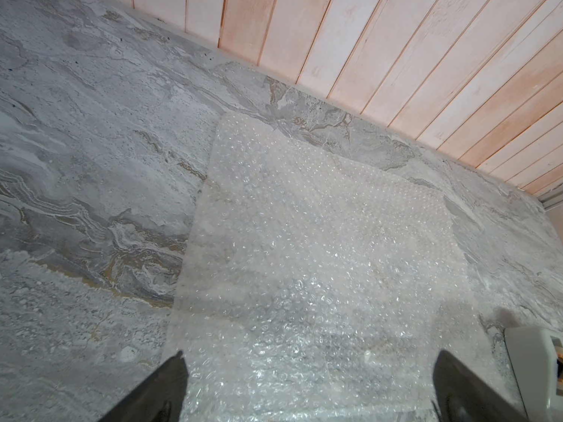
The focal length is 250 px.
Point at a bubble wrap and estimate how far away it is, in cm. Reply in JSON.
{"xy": [324, 264], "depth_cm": 28.6}
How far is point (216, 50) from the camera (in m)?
0.373
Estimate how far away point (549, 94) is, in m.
0.467
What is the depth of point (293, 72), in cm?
43.2
